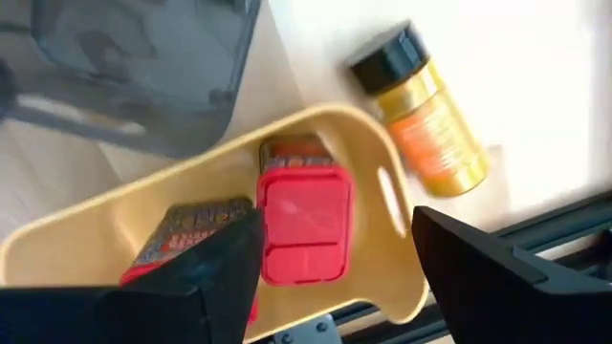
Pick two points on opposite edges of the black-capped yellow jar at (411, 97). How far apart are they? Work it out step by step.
Real size ≈ 11.3 cm
Opposite edges: (377, 41), (468, 191)
Apparent size = √((468 − 377)² + (191 − 41)²) = 175 px
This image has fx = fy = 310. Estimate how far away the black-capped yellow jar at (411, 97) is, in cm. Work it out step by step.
Depth = focal length × real size / apparent size = 310 × 11.3 / 175 = 20.0 cm
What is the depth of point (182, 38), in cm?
19.5
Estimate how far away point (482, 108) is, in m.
0.240
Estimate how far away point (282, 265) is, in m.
0.164
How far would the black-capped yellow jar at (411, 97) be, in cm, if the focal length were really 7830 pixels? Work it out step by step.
Depth = focal length × real size / apparent size = 7830 × 11.3 / 175 = 505.6 cm
